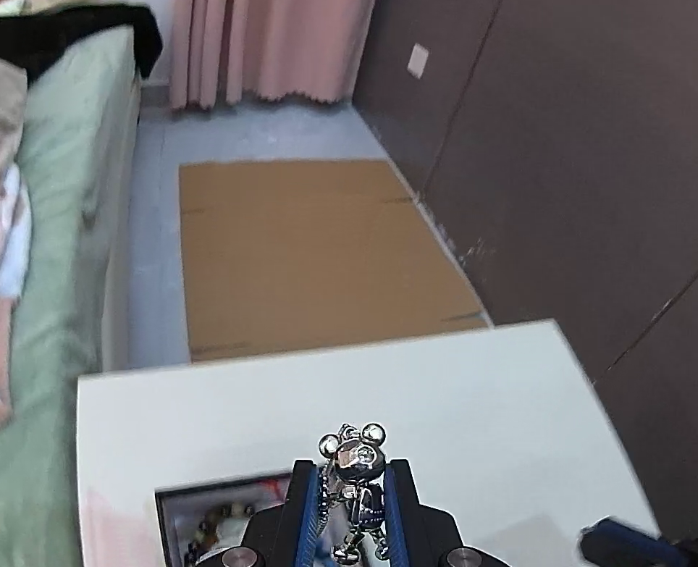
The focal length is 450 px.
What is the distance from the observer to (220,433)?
0.29 metres

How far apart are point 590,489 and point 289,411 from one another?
0.26 metres

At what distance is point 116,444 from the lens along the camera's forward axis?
0.26 metres

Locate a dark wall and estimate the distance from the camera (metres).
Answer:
(671, 108), 0.548 metres

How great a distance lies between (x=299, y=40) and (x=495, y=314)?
45.57 inches

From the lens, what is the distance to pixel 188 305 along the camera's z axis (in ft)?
3.00

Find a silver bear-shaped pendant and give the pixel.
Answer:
(356, 485)

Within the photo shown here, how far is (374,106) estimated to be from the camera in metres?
1.57

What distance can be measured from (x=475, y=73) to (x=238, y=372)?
1008mm

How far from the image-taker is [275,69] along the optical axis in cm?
147.9

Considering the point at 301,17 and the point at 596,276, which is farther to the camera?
the point at 301,17

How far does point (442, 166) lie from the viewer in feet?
3.98

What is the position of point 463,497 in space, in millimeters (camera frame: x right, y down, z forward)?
(84, 152, 287)

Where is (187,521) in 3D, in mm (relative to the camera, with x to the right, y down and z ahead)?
(-93, 132, 215)

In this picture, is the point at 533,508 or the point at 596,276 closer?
the point at 533,508

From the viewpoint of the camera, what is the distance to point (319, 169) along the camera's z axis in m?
1.37

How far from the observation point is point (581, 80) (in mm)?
720

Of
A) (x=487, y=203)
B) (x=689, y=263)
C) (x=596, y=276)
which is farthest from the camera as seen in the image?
(x=487, y=203)

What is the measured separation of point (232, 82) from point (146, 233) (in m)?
0.72
